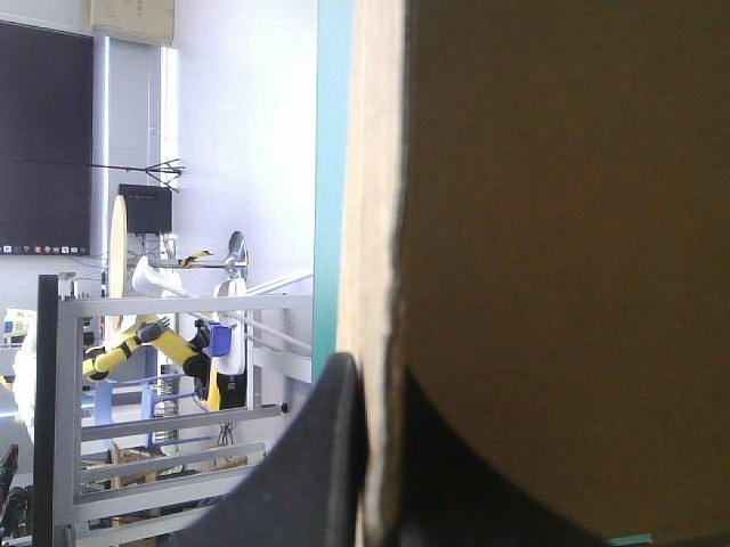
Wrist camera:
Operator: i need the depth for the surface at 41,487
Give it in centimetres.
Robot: approximately 135.8 centimetres
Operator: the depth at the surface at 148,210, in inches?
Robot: approximately 194.0 inches
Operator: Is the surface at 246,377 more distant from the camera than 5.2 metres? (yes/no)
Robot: no
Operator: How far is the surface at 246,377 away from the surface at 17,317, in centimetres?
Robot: approximately 141.9 centimetres
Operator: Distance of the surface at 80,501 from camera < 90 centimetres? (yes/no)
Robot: no
